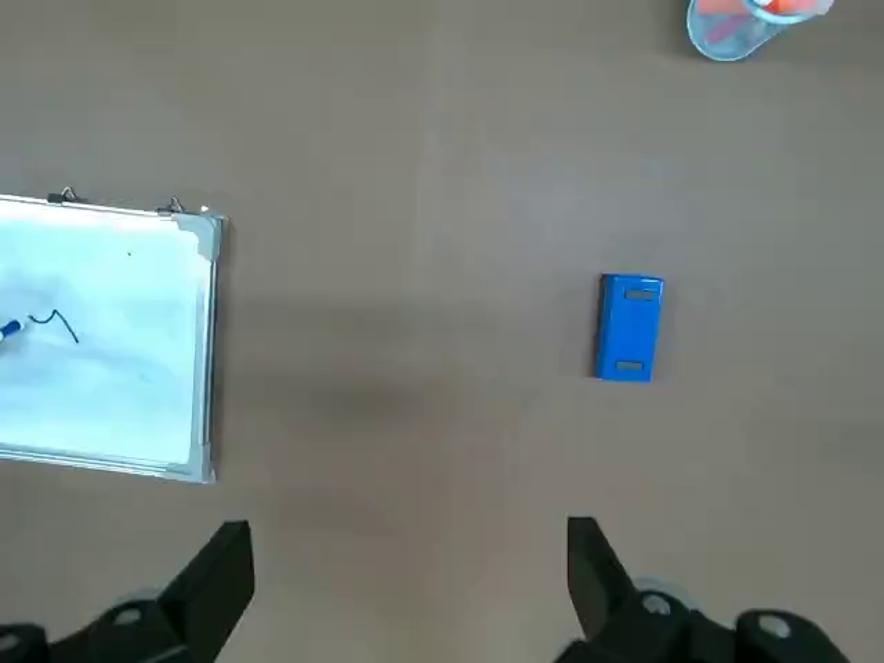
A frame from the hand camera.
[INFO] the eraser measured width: 2 inches
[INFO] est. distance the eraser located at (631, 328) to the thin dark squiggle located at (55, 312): 24 inches
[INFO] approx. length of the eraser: 4 inches
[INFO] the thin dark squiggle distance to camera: 23 inches
